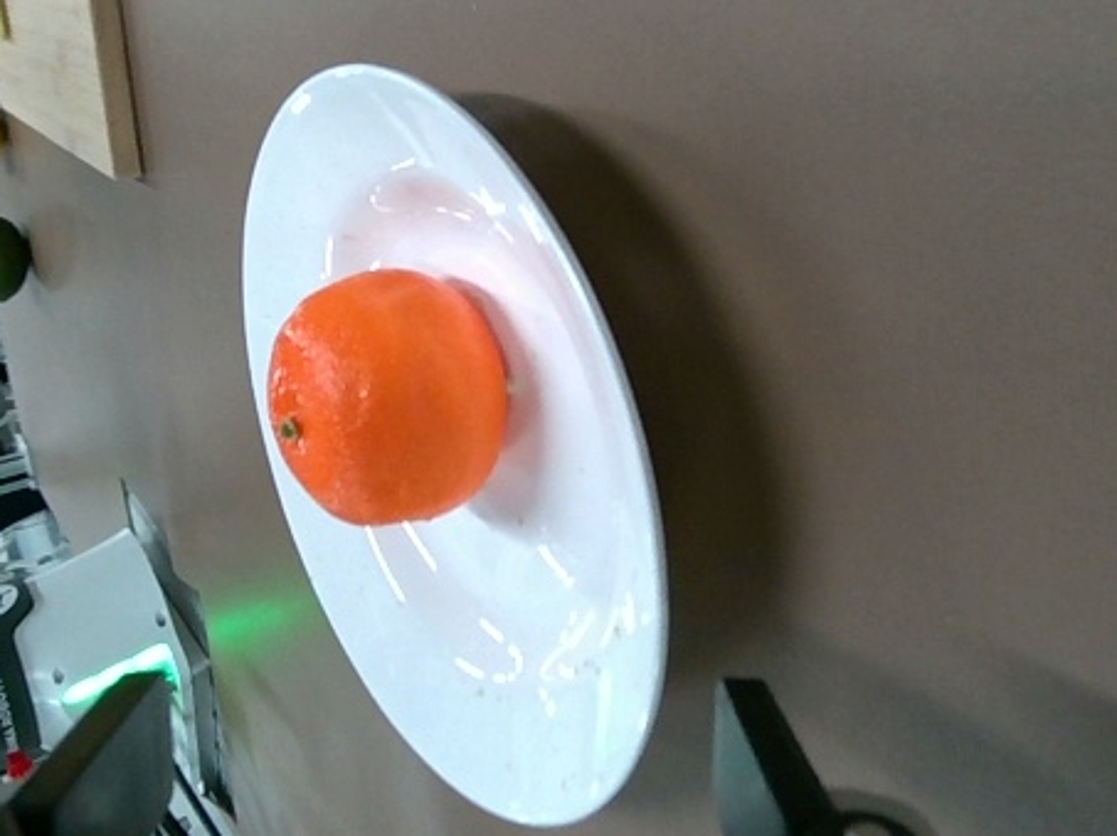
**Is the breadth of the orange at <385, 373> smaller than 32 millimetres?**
No

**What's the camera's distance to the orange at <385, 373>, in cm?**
24 centimetres

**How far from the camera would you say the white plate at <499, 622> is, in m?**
0.29 metres

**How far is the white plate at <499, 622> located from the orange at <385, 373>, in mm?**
95 millimetres

